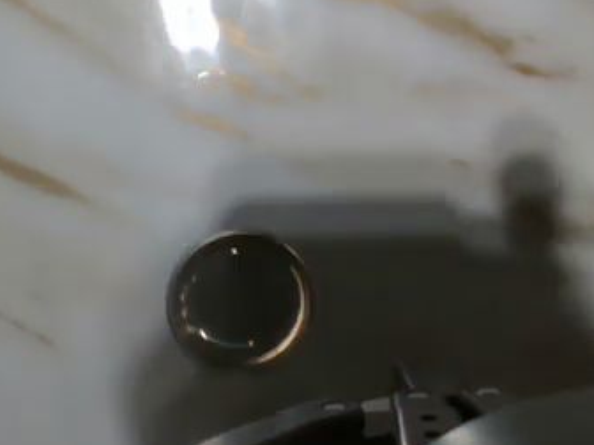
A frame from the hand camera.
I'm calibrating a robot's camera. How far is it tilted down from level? ~81 degrees.
